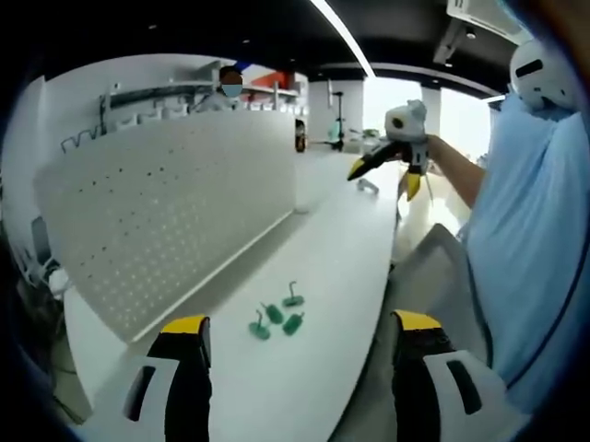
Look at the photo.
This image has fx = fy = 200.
Prompt: What's the distance to the long white table near [323, 267] from the camera position?
Response: Looks like 469 mm.

Prompt: Relative to the small green hook assemblies near [277, 318], how far back does point [303, 102] sit?
Response: Roughly 3757 mm.

Prompt: Say which is more distant from the camera: point [176, 160] or point [330, 219].
Response: Point [330, 219] is the farther one.

